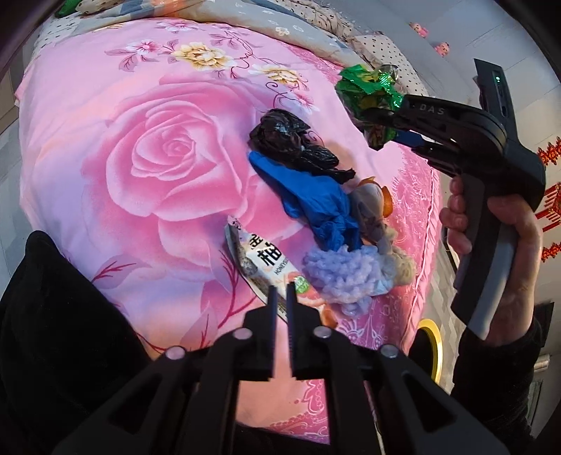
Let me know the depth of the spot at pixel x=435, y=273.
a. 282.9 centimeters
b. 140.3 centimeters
b. 140.3 centimeters
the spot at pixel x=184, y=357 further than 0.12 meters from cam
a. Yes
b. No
b. No
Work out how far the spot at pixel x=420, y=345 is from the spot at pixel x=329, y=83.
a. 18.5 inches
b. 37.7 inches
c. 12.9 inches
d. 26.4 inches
d. 26.4 inches
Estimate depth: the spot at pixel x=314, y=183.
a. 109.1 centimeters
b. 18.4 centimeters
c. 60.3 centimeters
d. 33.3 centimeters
b. 18.4 centimeters
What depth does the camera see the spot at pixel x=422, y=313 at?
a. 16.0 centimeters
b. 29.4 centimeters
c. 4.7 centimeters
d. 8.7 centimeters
b. 29.4 centimeters
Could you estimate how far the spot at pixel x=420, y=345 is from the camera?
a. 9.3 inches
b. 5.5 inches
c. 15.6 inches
c. 15.6 inches
